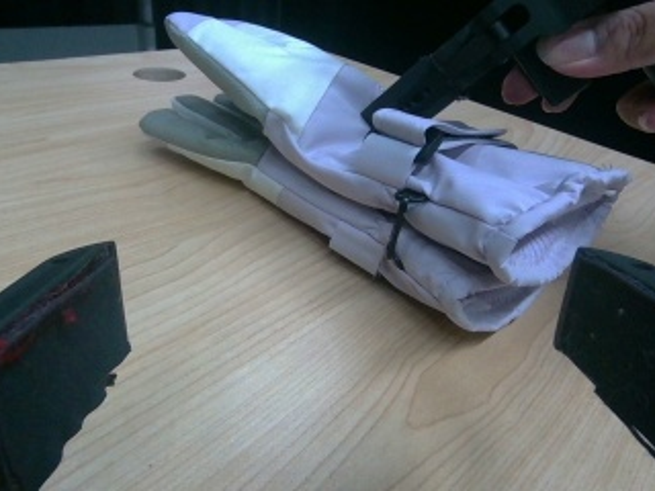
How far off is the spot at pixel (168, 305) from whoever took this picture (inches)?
About 7.0in
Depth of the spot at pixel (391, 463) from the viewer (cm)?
About 13.8cm
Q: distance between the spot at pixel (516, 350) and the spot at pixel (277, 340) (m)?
About 0.099m
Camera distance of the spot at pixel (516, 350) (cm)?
About 18.8cm
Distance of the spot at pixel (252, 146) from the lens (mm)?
About 247mm
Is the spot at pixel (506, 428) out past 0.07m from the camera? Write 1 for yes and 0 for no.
1
